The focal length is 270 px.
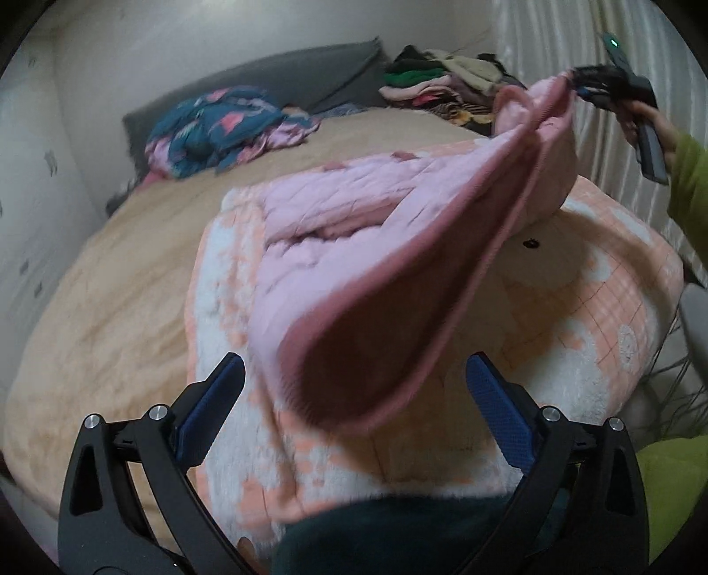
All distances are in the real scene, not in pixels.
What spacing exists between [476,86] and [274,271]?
1.89 metres

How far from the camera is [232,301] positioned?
0.34 m

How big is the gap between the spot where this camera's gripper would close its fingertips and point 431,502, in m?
0.14

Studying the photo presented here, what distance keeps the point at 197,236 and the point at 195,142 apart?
92.8 centimetres

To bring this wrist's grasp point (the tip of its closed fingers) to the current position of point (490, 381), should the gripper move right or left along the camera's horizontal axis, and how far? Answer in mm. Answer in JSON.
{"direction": "right", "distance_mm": 50}

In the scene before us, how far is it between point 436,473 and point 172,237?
2.407 feet

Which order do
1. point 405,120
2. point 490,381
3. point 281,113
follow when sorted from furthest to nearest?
1. point 405,120
2. point 281,113
3. point 490,381

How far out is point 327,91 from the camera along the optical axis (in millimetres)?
1692

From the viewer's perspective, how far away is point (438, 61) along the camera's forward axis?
1437mm

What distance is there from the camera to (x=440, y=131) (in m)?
1.00

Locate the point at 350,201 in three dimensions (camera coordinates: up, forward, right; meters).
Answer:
(0.115, 0.380, -0.004)

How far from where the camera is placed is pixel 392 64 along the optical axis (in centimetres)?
155.0

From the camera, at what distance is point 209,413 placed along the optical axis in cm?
7.3

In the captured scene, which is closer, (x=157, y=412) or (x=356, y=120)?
(x=157, y=412)

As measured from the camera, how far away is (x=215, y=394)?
7.9 cm

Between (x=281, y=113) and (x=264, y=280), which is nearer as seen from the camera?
(x=264, y=280)

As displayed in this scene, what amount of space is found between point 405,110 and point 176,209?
1592mm

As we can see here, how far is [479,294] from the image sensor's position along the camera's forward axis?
0.999 feet

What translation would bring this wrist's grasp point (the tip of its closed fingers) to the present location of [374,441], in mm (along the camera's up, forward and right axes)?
(-99, 69, 18)

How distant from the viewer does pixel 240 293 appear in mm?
358

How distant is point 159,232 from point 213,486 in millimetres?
733

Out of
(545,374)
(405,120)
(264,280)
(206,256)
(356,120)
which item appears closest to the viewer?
(545,374)

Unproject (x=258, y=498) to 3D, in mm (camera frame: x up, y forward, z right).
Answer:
(-183, 165, -80)

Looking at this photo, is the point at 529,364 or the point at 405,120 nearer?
the point at 529,364

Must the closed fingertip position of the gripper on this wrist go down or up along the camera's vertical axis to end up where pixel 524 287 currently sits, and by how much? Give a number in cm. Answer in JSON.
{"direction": "up", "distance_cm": 2.8}

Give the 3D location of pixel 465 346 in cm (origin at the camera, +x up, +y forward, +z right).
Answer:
(-6.6, 25.6, 11.5)

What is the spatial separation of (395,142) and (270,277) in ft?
2.62
